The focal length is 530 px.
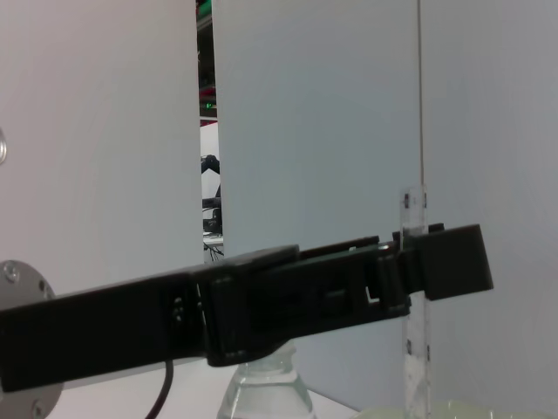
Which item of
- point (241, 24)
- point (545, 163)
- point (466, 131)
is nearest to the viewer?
point (545, 163)

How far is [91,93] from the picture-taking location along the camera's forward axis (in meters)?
0.712

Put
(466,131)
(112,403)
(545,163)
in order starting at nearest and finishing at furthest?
(545,163) → (466,131) → (112,403)

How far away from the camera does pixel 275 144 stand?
0.701 metres

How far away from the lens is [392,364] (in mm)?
557

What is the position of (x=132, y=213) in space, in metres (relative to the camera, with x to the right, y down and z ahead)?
(-0.216, 0.004, 0.750)

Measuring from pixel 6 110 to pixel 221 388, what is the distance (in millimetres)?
439

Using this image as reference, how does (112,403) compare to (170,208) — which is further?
(170,208)

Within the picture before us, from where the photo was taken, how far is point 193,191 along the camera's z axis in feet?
2.652

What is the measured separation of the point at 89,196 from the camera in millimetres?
714

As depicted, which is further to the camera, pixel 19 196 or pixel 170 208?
pixel 170 208

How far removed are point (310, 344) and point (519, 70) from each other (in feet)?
1.315

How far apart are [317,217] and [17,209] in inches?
14.70

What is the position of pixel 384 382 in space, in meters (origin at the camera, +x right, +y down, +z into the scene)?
(0.107, 0.184, 0.568)

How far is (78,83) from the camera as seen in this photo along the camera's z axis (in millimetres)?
701

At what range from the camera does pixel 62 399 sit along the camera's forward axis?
0.665 m

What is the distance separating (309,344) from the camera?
67.0cm

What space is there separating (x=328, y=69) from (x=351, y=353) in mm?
326

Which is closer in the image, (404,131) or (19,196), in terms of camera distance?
(404,131)

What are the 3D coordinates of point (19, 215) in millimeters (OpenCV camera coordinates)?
(-331, 5, 665)

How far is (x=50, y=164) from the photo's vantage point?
2.244 feet

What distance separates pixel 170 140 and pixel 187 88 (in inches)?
3.26

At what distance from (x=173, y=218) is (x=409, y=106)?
411 millimetres
